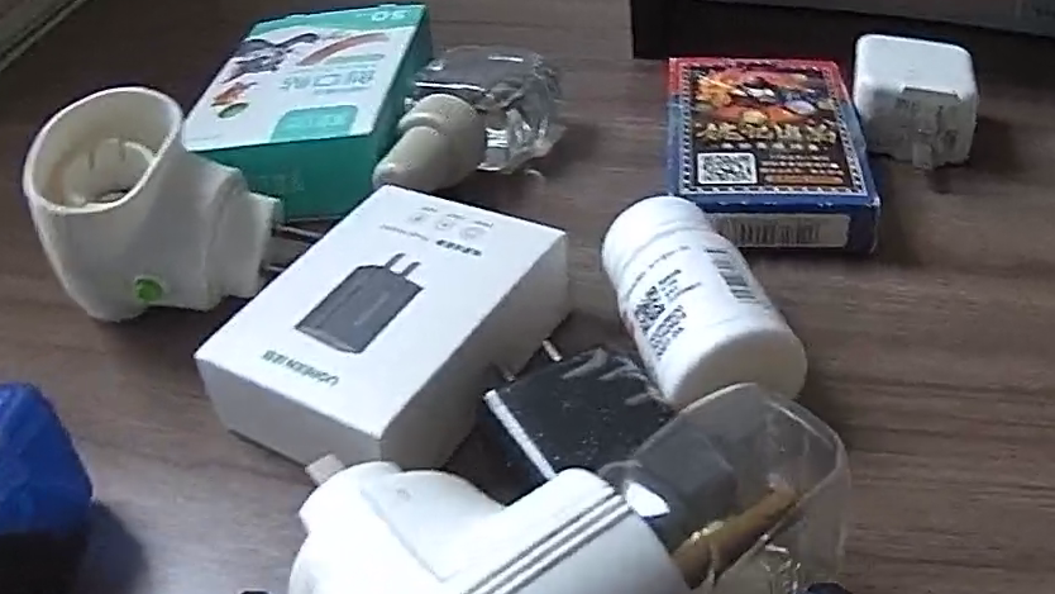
Query: Tapping the white adapter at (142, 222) on its right edge sends it which way, away from the centre or toward the centre of the image?
Result: away from the centre
Query: Was the camera aimed too far right to have the white adapter centred?
Result: yes
